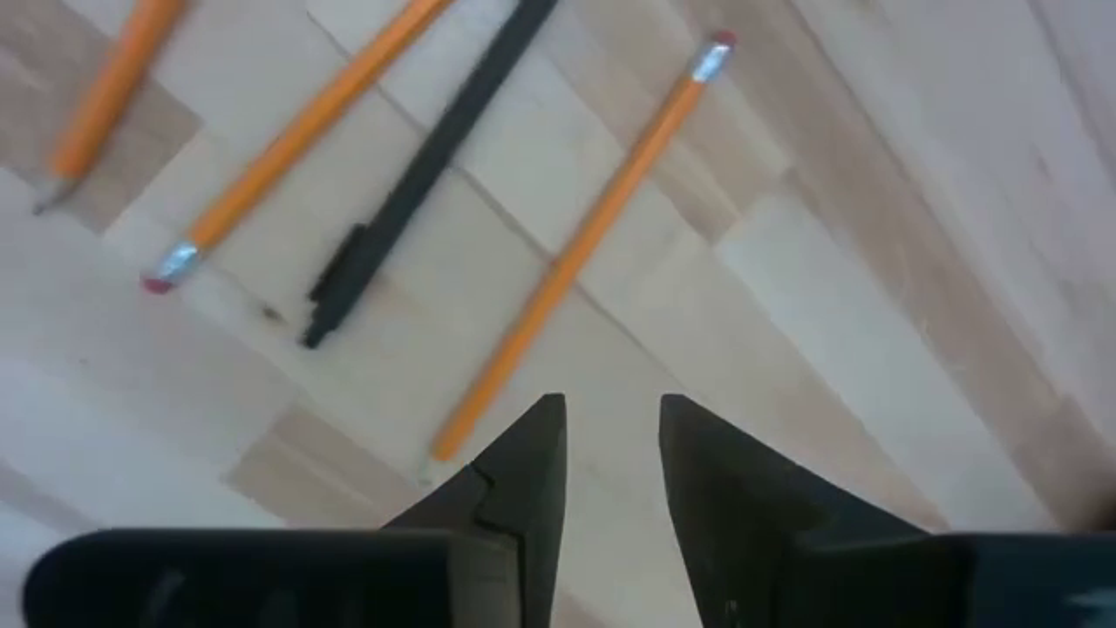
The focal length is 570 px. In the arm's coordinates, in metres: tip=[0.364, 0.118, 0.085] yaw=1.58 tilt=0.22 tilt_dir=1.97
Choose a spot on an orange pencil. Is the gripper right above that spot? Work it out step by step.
Orange pencil: at (551, 290)
Spot straight below the gripper: (537, 297)
Offset right in the image ≈ 0.005 m
Offset up in the image ≈ 0.002 m
Image right, in the arm's axes = (cos(yaw), sin(yaw)) = (cos(1.58), sin(1.58)) = (-0.009, 1.000)
Image up, in the arm's axes = (-sin(yaw), cos(yaw)) = (-1.000, -0.009)
Move = offset right × image right + offset up × image up = 0.005 × (-0.009, 1.000) + 0.002 × (-1.000, -0.009) = (-0.002, 0.005) m
New position = tip + move = (0.364, 0.118) + (-0.002, 0.005) = (0.362, 0.123) m
Distance to move = √((-0.002)² + 0.005²) = 0.005 m
Lined up (within 0.02 m)? 0.005 < 0.02, so yes
